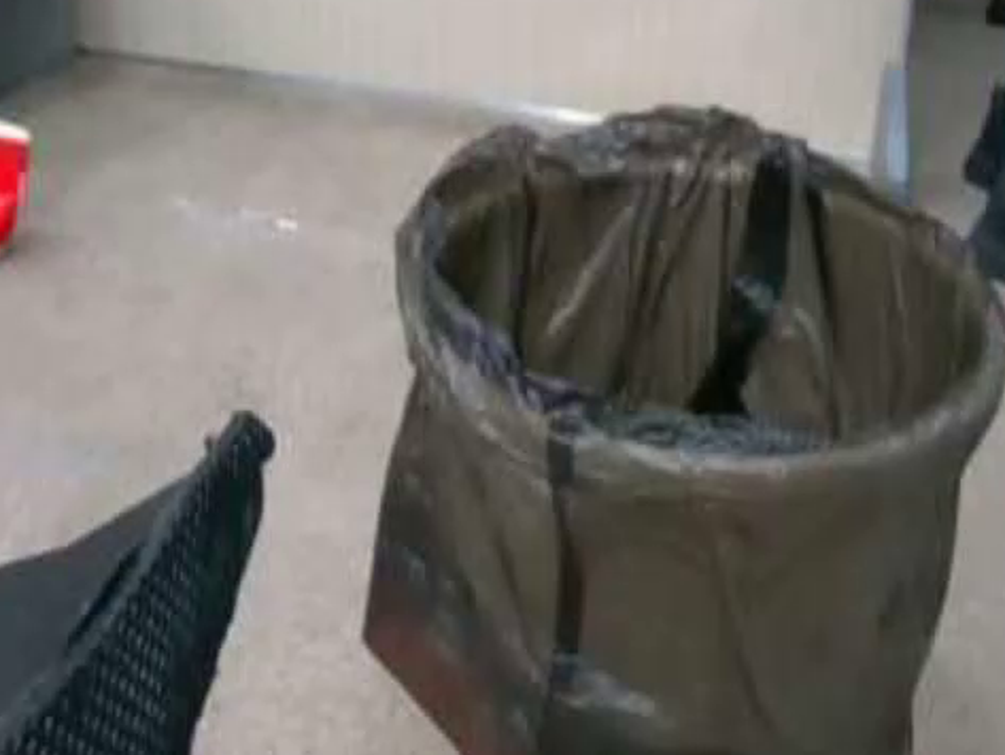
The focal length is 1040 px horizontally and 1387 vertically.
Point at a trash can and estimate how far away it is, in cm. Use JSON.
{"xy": [710, 364], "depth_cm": 55.7}
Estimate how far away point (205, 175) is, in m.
1.205
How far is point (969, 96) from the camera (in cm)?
176.2
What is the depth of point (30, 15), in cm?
136.1
